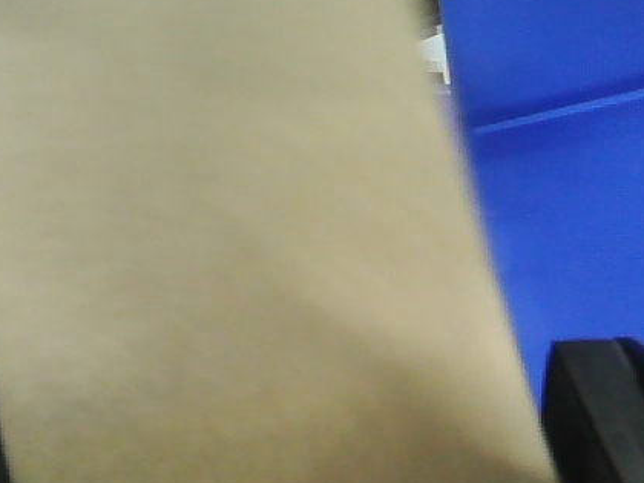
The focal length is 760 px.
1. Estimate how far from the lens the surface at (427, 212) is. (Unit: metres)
Somewhere near 0.096m.
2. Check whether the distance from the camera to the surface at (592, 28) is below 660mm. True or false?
True.
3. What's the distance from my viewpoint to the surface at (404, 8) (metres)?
I'd say 0.102m.
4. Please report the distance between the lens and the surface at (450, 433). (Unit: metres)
0.089m, roughly.
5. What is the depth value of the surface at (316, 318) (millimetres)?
The camera is 89mm from the surface at (316, 318).
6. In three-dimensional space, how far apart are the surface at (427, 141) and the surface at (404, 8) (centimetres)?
Somewhere around 2.0cm.
